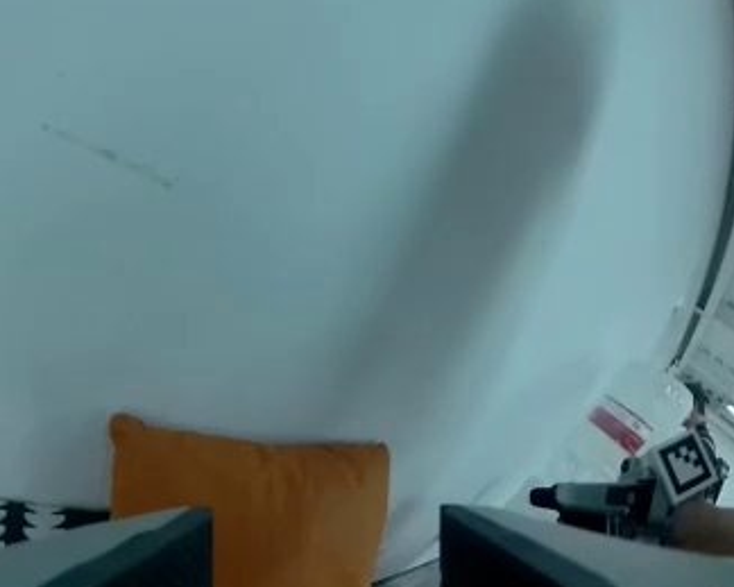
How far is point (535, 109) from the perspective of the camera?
0.39 metres

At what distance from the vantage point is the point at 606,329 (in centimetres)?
95.3

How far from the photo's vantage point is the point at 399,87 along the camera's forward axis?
284 mm

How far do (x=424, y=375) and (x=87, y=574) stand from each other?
48.2 centimetres

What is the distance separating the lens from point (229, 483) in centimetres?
27.7

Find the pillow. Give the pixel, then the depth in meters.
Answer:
(259, 540), 0.274 meters

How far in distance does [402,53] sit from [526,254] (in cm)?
34.2

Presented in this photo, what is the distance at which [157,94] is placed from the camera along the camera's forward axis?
188 millimetres

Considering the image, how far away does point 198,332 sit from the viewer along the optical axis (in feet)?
0.89

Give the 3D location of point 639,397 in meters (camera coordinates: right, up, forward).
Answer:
(0.804, -0.272, 0.843)

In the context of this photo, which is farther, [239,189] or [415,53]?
[415,53]

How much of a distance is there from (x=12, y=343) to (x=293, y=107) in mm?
279

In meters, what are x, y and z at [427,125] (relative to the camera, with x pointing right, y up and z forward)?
(0.058, 0.158, 0.315)

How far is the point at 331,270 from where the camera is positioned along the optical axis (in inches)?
12.75

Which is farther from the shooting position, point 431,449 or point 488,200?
point 431,449

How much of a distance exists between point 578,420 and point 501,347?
61.3cm

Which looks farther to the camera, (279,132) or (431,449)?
(431,449)

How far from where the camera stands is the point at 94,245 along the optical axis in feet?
0.65
